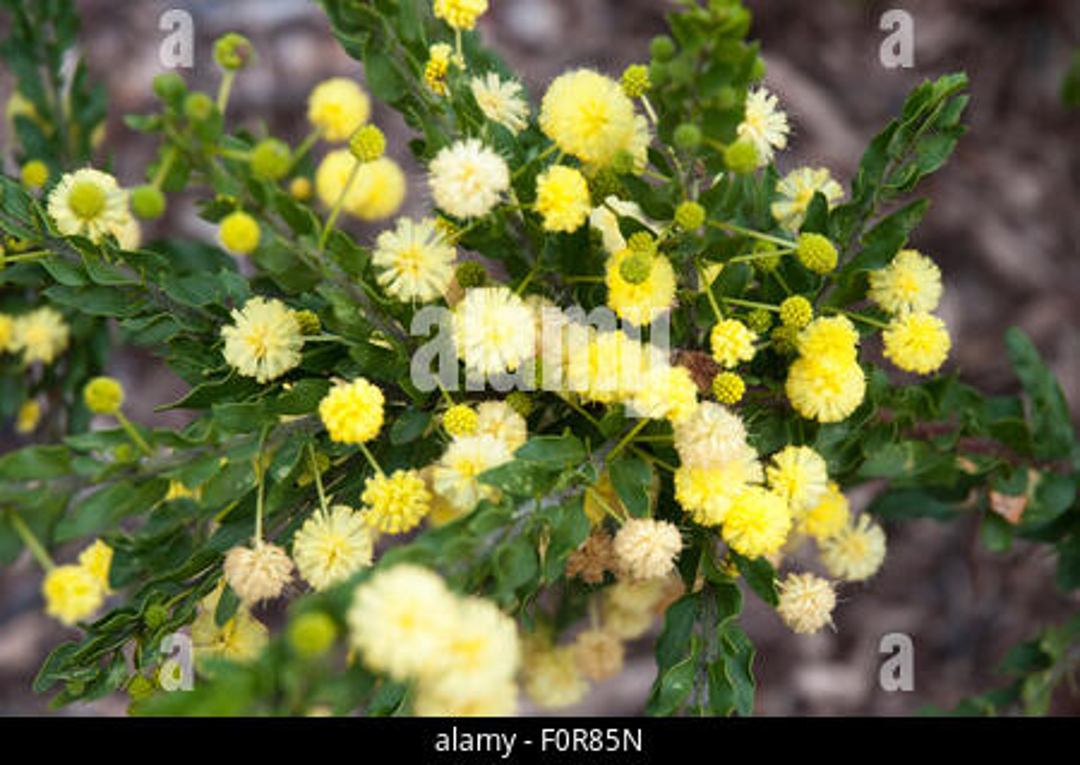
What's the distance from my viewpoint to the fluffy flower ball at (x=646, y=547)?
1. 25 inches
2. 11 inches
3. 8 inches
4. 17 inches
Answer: 3. 8 inches
